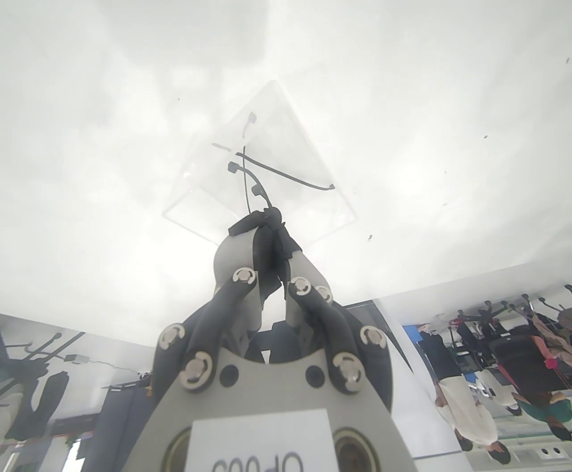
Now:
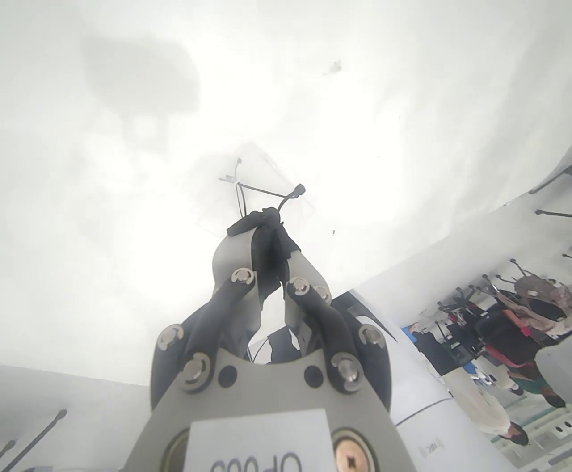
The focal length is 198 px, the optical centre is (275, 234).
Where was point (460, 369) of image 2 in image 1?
[461, 376]
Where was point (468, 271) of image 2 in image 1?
[506, 287]
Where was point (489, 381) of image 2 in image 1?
[487, 394]
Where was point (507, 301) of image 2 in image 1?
[542, 328]
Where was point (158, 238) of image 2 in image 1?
[127, 216]
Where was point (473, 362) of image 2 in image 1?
[476, 373]
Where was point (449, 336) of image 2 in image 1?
[459, 343]
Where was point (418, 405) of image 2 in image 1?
[418, 451]
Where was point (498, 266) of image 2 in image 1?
[546, 289]
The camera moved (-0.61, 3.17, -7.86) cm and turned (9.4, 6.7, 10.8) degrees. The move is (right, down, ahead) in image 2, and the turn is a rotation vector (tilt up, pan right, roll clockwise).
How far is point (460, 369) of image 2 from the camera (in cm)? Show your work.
Match in image 1: (461, 376)
Lens distortion: small
With the camera's turn undone = (461, 376) rotated by (-9.4, -6.7, -10.8) degrees = (465, 374)
Disparity in x = 465 − 460 = 5 px, too small to triangulate
Depth by eye ≈ 279.9 cm
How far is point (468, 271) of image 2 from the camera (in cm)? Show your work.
Match in image 1: (506, 287)
Lens distortion: small
With the camera's turn undone = (506, 287) rotated by (-9.4, -6.7, -10.8) degrees = (473, 275)
Disparity in x = 473 − 468 = 5 px, too small to triangulate
Depth by eye ≈ 275.3 cm
